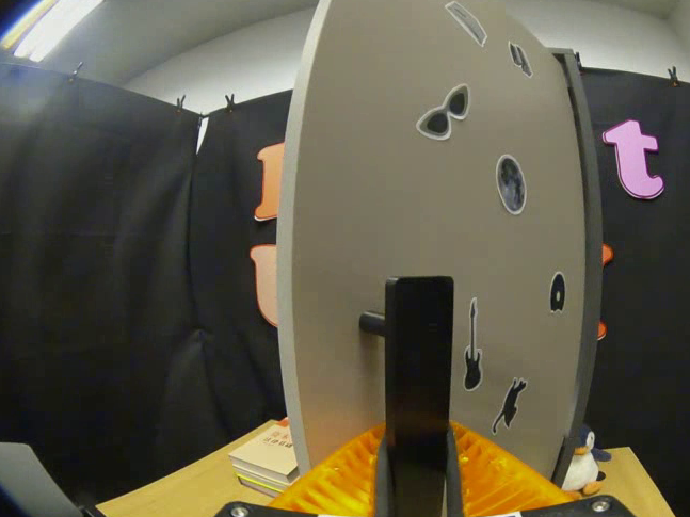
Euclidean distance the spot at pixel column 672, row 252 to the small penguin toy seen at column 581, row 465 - 67 centimeters.
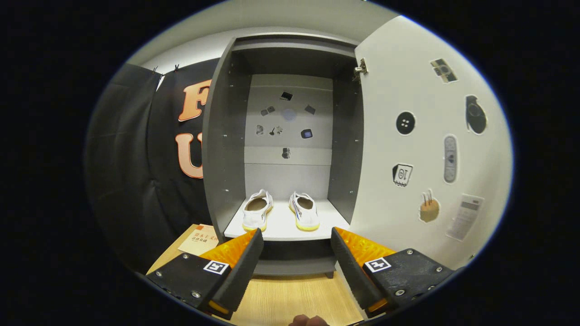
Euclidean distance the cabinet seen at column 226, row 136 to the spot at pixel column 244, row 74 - 28 centimeters.
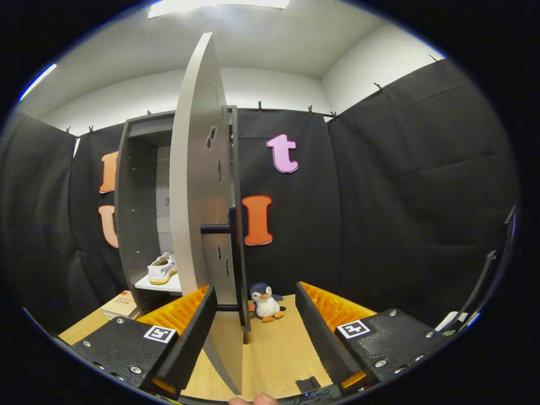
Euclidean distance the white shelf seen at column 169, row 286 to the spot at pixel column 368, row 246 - 94 centimeters.
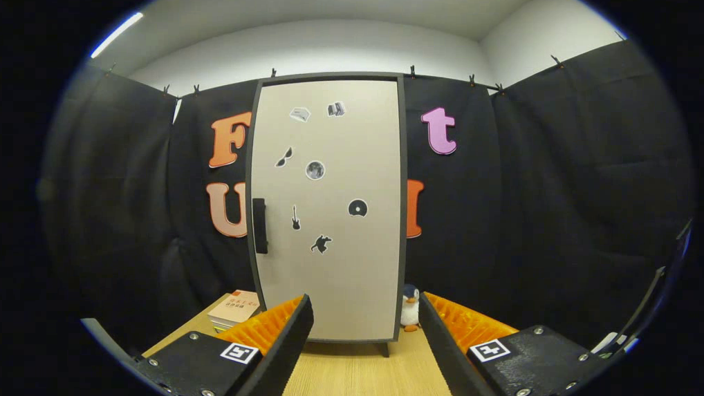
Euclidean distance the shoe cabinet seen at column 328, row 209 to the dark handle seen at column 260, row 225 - 16 centimeters.
